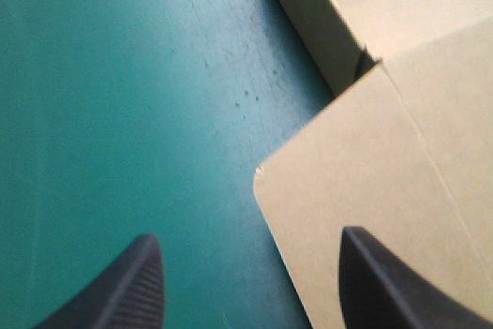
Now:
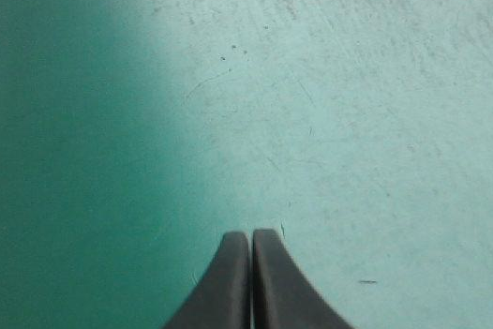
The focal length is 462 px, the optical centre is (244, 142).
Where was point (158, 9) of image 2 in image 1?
[175, 49]
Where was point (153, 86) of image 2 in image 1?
[176, 135]
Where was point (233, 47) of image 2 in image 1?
[246, 92]
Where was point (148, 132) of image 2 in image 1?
[176, 182]
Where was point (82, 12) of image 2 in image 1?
[104, 52]
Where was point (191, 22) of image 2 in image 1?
[206, 64]
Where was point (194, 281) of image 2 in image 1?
[224, 320]
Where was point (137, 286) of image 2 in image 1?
[179, 324]
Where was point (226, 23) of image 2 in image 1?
[238, 66]
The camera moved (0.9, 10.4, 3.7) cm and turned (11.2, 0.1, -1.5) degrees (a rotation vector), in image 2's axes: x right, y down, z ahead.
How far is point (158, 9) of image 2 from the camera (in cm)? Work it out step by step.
Match in image 1: (175, 49)
Lens distortion: small
With the camera's turn undone = (175, 49) rotated by (-11.2, -0.1, 1.5) degrees = (177, 139)
Disparity in y = 139 - 9 = 130 px
Pixels from centre = 139 - 142 = -3 px
Depth = (focal length · move down - pixels from centre · move ahead) / disparity = (462 · 10.4 - (-3) · 3.7) / 130 = (4804.8 - (-11.1)) / 130 = 4815.9 / 130 = 37.0 cm
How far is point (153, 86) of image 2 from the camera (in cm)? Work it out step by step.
Match in image 1: (176, 135)
Lens distortion: small
With the camera's turn undone = (176, 135) rotated by (-11.2, -0.1, 1.5) degrees = (173, 224)
Disparity in y = 224 - 86 = 138 px
Pixels from centre = 224 - 142 = 82 px
Depth = (focal length · move down - pixels from centre · move ahead) / disparity = (462 · 10.4 - 82 · 3.7) / 138 = (4804.8 - 303.4) / 138 = 4501.4 / 138 = 32.6 cm
